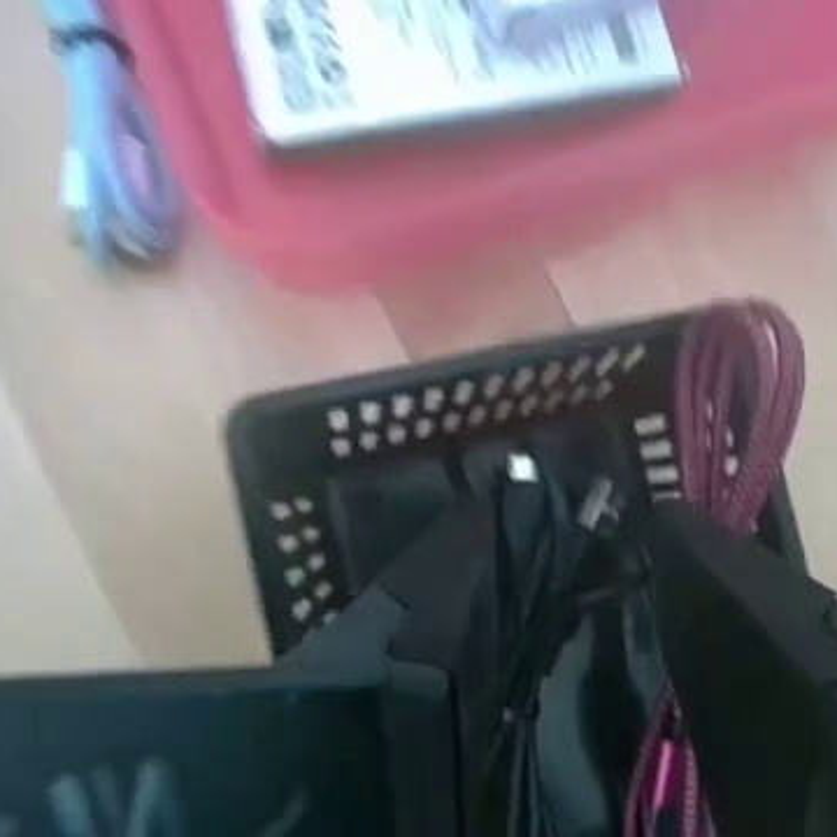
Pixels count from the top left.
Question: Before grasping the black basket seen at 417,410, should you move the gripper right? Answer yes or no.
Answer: no

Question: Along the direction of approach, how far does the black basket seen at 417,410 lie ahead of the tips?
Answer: roughly 5.7 centimeters

